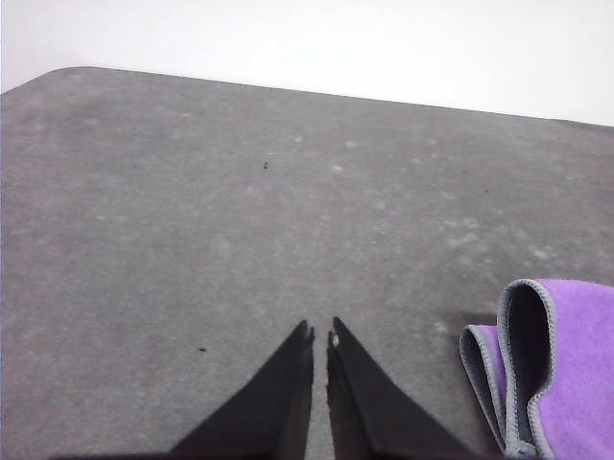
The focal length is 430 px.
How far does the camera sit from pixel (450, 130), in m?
0.628 m
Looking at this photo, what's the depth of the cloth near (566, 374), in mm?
237 mm
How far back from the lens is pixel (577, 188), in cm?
50.7 cm
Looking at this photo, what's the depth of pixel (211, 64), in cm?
68.3 cm
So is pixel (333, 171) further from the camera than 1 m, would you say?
no
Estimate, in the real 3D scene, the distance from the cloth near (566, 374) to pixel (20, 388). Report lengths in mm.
286 mm
